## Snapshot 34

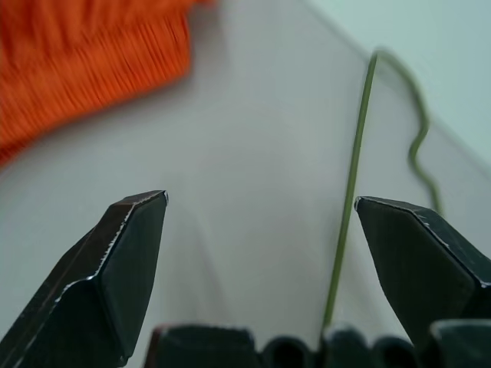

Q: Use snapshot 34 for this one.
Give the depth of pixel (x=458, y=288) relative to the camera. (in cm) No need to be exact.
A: The camera depth at pixel (x=458, y=288) is 6 cm.
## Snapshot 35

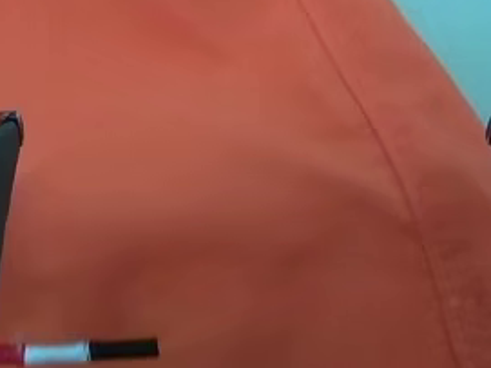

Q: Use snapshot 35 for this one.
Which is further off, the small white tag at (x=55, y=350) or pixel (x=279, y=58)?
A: Depth comparison of the small white tag at (x=55, y=350) and pixel (x=279, y=58): the farther is pixel (x=279, y=58).
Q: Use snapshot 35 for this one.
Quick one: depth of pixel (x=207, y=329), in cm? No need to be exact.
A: Seen from the camera, pixel (x=207, y=329) lies at a depth of 11 cm.
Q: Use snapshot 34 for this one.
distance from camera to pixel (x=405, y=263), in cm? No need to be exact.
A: The camera sees pixel (x=405, y=263) at a depth of 7 cm.
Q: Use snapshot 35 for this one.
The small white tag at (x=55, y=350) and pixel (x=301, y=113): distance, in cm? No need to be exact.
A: Measured point to point, the small white tag at (x=55, y=350) and pixel (x=301, y=113) are 6 cm apart.
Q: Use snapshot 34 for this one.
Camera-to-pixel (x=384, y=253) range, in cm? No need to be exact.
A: From the lens, pixel (x=384, y=253) is about 8 cm away.
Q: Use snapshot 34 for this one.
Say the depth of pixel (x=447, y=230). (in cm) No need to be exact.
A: The estimated depth of pixel (x=447, y=230) from the camera is 7 cm.
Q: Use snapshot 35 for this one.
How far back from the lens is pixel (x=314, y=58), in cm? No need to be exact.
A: Pixel (x=314, y=58) has a depth from the camera of 13 cm.
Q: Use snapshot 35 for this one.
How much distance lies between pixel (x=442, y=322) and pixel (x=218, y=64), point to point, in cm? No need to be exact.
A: Measured in 3D, the distance from pixel (x=442, y=322) to pixel (x=218, y=64) is 6 cm.
